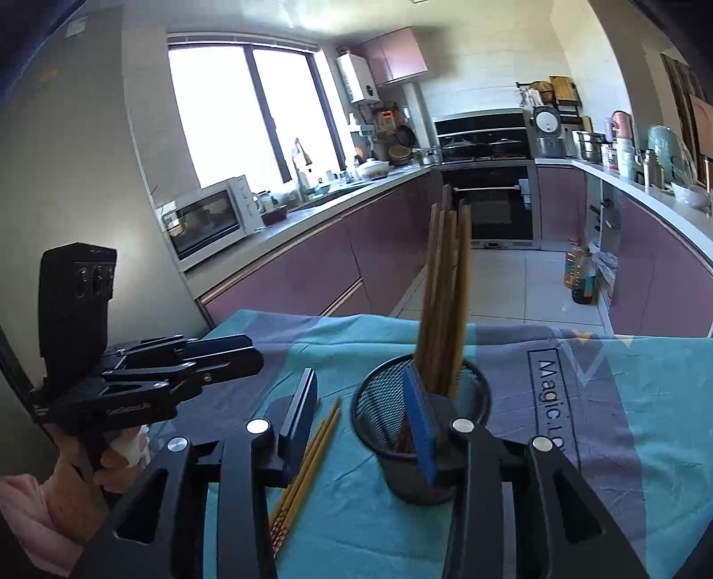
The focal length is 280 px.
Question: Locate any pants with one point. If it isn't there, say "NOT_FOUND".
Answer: NOT_FOUND

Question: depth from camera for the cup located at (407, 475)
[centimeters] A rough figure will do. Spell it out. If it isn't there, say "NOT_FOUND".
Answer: fifteen centimetres

